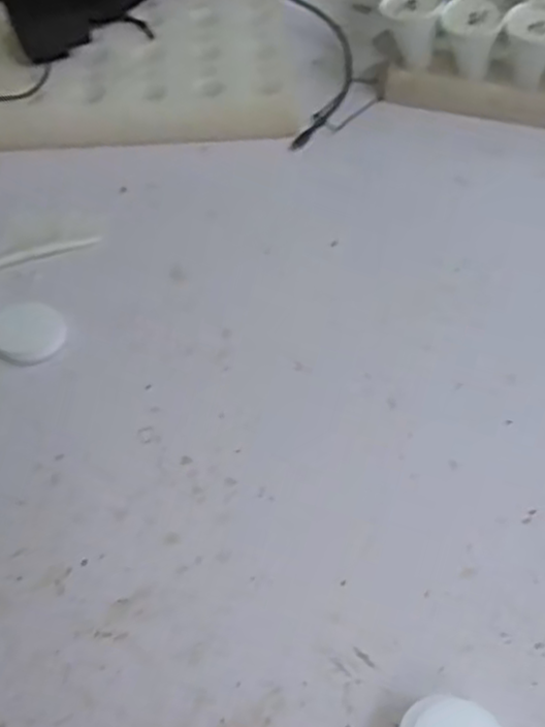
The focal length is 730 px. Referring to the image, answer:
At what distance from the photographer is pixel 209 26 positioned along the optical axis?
93.3cm

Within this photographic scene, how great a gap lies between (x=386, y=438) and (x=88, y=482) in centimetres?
23.7

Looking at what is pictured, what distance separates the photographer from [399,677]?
45.0 centimetres

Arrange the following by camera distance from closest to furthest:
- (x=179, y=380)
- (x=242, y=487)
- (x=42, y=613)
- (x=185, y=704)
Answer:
1. (x=185, y=704)
2. (x=42, y=613)
3. (x=242, y=487)
4. (x=179, y=380)

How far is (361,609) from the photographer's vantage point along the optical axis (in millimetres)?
486

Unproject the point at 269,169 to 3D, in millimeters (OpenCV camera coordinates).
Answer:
(1, -189, 826)

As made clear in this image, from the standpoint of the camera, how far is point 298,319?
2.220 feet

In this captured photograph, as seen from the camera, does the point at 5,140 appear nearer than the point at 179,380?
No

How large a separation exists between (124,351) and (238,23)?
0.474 metres

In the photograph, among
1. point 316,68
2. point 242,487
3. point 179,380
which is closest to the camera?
point 242,487

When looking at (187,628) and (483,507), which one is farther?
(483,507)

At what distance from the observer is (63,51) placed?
901 millimetres

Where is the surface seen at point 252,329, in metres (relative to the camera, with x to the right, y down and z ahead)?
(-0.016, -0.022, 0.671)

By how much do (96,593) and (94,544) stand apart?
0.041m

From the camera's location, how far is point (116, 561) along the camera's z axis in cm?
52.1

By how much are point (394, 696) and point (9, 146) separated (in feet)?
2.253

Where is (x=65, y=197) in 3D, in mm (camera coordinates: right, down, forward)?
(-203, -152, 807)

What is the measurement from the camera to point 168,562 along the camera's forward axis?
51.9cm

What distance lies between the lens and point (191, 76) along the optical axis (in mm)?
883

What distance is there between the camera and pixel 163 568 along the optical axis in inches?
20.27

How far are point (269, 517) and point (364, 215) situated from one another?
1.195 feet

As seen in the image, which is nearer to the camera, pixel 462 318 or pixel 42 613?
pixel 42 613

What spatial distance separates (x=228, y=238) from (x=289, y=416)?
228 millimetres
